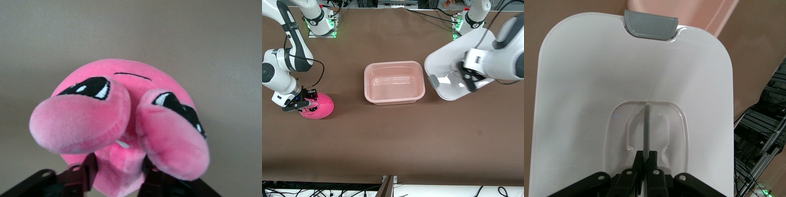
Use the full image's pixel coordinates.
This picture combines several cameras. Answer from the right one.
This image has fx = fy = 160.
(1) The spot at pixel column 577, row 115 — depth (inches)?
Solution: From the lens, the spot at pixel column 577, row 115 is about 6.6 in away.
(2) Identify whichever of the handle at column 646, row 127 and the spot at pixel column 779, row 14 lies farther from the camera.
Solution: In terms of distance to the camera, between the handle at column 646, row 127 and the spot at pixel column 779, row 14 the larger belongs to the spot at pixel column 779, row 14.
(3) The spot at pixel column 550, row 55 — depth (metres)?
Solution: The range from the camera to the spot at pixel column 550, row 55 is 0.151 m.
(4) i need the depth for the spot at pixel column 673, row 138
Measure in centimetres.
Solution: Relative to the camera, the spot at pixel column 673, row 138 sits at a depth of 19.5 cm.
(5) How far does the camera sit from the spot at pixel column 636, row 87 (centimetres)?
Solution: The camera is separated from the spot at pixel column 636, row 87 by 18.3 cm.
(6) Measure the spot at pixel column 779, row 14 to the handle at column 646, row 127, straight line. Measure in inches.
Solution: The straight-line distance between the spot at pixel column 779, row 14 and the handle at column 646, row 127 is 33.6 in.
